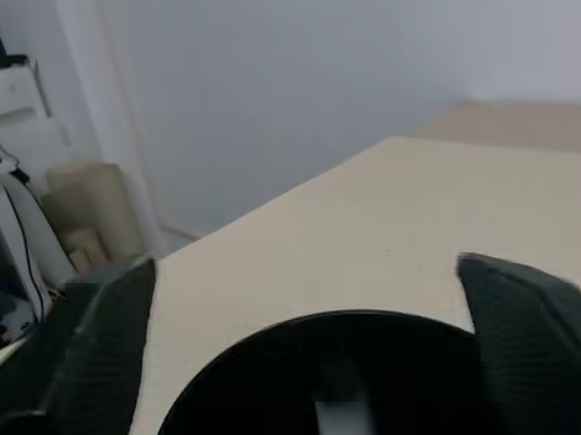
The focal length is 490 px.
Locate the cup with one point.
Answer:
(349, 420)

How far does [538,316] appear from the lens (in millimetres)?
74

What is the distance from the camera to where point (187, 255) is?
425 millimetres

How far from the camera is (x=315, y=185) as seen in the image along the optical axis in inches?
21.22

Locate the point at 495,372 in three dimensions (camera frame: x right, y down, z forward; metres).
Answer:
(0.036, 0.028, 0.088)

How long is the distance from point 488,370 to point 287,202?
422mm

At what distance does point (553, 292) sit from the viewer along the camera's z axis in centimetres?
7.5

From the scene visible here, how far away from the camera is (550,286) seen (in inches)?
3.02

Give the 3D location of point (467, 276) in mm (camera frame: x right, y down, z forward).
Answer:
(36, 12, 101)

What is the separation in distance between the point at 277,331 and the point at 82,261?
4.162 ft

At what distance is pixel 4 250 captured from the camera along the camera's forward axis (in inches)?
40.80

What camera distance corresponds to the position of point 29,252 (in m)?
1.06

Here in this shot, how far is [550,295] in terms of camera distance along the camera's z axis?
7.4 cm
